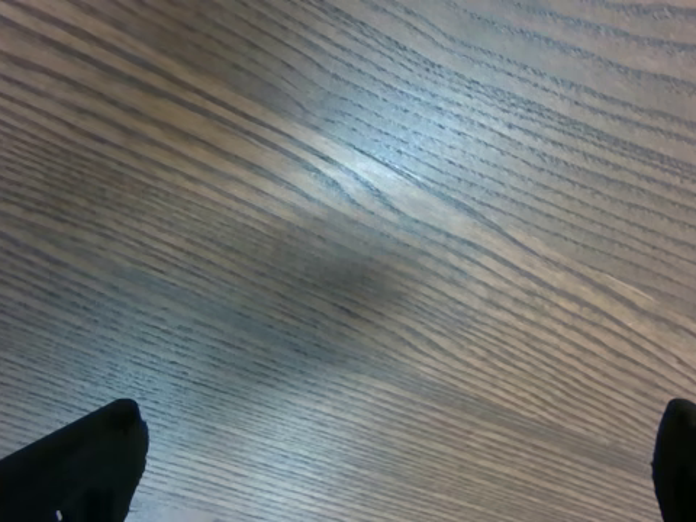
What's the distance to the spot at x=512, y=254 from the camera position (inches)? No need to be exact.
7 inches
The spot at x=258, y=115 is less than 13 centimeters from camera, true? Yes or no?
No
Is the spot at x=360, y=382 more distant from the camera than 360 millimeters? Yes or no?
No
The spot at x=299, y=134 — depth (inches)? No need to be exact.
7 inches
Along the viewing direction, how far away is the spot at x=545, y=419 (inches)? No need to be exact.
8 inches
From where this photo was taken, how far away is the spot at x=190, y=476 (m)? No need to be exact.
0.19 meters
